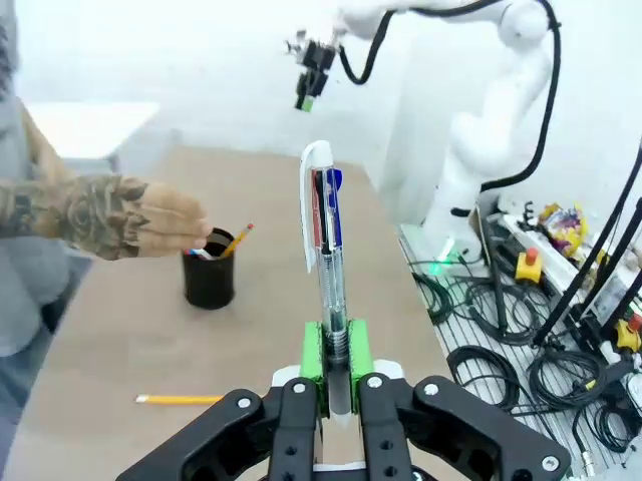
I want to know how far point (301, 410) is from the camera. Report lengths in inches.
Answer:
Seen from the camera, point (301, 410) lies at a depth of 4 in.
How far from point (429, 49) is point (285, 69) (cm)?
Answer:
A straight line from point (285, 69) to point (429, 49) would be 77 cm long.
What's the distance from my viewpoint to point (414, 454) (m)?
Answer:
Measured from the camera, point (414, 454) is 0.39 m away.
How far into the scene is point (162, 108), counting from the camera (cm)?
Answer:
The distance from the camera to point (162, 108) is 174 cm.
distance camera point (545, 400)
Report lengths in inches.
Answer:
The depth of point (545, 400) is 24 in.
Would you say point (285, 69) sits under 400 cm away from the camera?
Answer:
yes
